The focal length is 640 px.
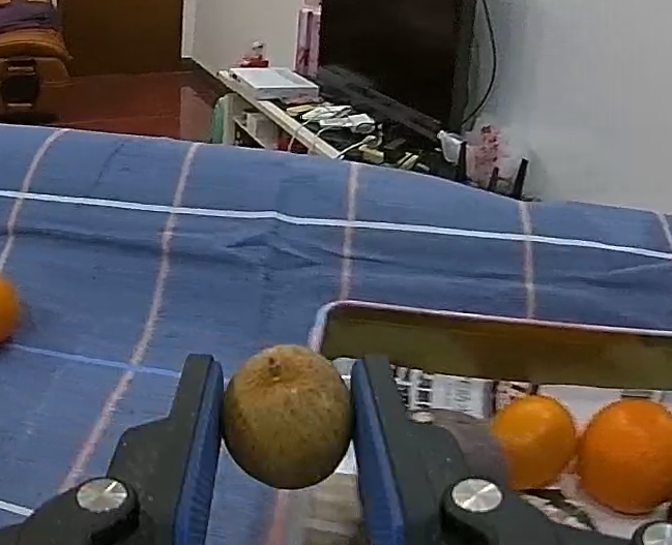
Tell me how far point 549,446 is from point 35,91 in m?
3.338

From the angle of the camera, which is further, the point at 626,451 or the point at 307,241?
the point at 307,241

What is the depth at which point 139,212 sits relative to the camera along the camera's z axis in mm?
318

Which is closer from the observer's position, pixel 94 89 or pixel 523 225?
pixel 523 225

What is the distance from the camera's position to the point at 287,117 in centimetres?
190.8

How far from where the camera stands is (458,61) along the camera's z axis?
1.502 m

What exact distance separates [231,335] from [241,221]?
5.9 centimetres

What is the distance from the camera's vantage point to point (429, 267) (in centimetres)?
30.8

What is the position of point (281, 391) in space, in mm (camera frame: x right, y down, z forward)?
(-9, 21, 111)

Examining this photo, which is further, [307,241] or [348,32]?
[348,32]

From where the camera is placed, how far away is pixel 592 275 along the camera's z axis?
305mm

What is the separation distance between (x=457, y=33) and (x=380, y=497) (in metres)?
1.548

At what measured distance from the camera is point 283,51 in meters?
2.832

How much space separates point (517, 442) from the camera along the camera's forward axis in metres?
0.222

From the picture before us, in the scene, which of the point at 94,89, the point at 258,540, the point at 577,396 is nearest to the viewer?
the point at 258,540

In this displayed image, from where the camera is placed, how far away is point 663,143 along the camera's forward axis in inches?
45.27

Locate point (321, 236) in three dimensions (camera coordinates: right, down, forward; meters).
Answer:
(-0.007, -0.018, 0.314)

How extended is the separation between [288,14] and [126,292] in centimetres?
270.6

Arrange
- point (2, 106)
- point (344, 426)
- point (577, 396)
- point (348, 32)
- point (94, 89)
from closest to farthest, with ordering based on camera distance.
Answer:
point (344, 426), point (577, 396), point (348, 32), point (2, 106), point (94, 89)

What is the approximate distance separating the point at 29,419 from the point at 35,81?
10.543ft

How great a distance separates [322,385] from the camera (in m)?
0.114

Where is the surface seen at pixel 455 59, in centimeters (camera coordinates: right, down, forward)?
(30.4, -52.4, 150.7)

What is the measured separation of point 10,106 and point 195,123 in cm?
101.2
